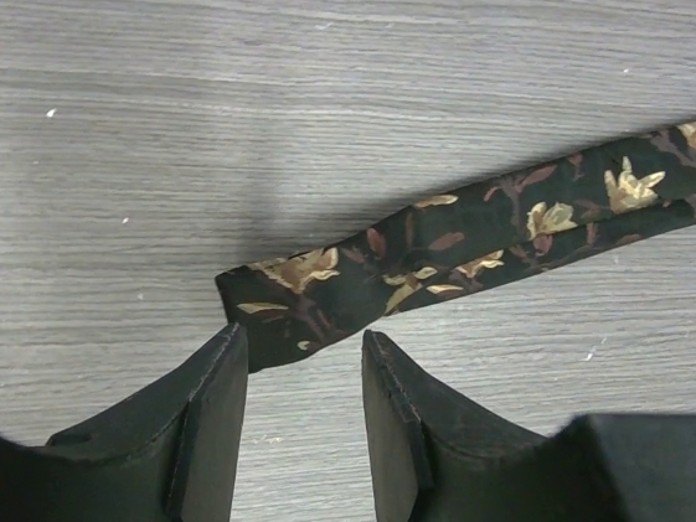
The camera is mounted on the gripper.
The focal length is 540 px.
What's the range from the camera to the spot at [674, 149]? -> About 24.9 centimetres.
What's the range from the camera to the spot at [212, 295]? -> About 21.3 centimetres.
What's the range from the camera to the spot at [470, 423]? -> About 8.1 centimetres.
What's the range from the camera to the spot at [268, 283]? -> About 20.1 centimetres.
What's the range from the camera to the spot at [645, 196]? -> About 24.9 centimetres.
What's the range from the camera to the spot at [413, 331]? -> About 24.2 centimetres.
